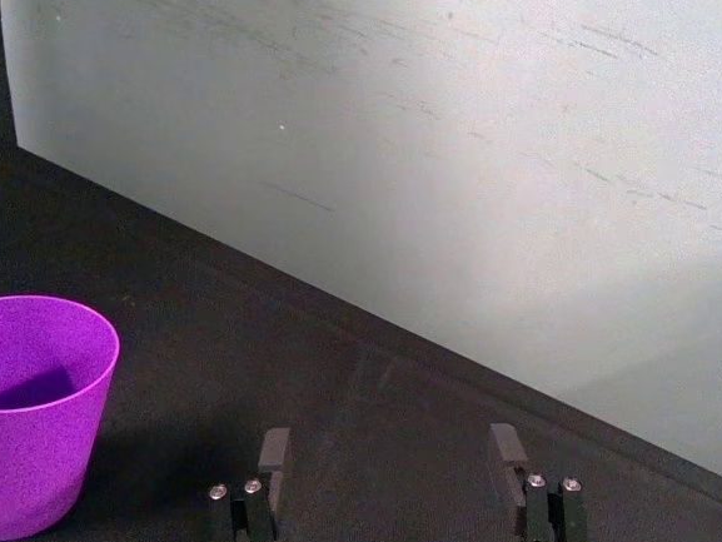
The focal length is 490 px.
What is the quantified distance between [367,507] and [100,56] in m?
0.795

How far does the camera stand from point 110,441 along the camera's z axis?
0.264m

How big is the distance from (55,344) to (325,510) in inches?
6.34

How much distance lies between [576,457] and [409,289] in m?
0.411

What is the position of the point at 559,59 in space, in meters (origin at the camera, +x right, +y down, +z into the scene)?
(0.235, -0.250, 0.575)

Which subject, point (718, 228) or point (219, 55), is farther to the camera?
point (219, 55)

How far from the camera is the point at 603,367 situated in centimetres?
70.2

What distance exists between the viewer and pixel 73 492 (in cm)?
21.6

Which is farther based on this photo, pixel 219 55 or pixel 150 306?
pixel 219 55

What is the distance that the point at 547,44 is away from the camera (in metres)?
0.573

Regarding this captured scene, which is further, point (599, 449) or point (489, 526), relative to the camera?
point (599, 449)

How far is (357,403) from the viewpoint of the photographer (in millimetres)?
339

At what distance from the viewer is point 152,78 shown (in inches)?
29.47

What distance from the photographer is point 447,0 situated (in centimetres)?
58.9

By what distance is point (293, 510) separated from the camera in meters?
0.265

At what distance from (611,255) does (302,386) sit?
1.595 feet

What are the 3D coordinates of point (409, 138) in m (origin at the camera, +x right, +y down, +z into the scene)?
(0.066, -0.179, 0.663)
